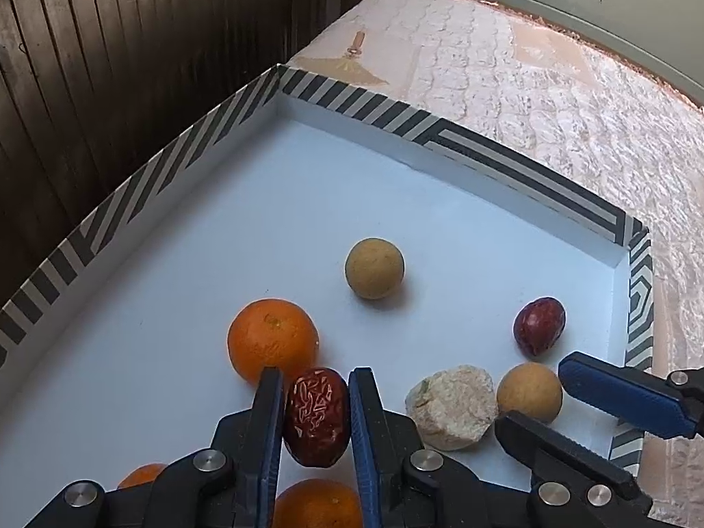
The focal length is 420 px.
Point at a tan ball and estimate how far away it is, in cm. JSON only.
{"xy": [373, 265], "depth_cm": 16.2}
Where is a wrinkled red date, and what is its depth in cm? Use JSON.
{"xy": [317, 426], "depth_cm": 10.6}
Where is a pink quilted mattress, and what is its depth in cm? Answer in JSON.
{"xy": [476, 80], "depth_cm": 30.1}
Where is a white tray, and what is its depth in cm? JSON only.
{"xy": [100, 373], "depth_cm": 15.1}
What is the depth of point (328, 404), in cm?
11.0
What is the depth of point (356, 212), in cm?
20.4
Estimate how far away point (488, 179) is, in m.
0.206
